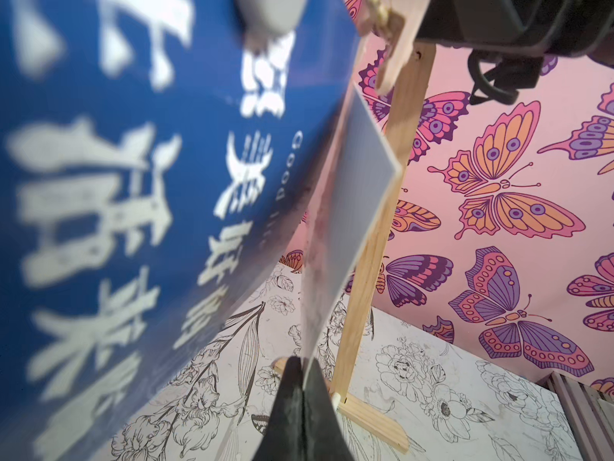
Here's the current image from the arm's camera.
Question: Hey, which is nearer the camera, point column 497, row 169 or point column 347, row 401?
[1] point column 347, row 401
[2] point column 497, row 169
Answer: 1

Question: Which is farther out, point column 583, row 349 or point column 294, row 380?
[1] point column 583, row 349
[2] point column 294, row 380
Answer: 1

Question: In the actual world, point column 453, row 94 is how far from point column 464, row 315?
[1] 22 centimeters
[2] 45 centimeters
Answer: 2

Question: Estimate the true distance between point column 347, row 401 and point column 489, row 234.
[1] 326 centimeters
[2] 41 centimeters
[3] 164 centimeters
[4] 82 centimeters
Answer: 2

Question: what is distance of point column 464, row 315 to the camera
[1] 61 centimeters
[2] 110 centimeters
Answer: 1

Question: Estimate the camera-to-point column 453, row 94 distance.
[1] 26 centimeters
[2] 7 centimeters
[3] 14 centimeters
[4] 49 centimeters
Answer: 4

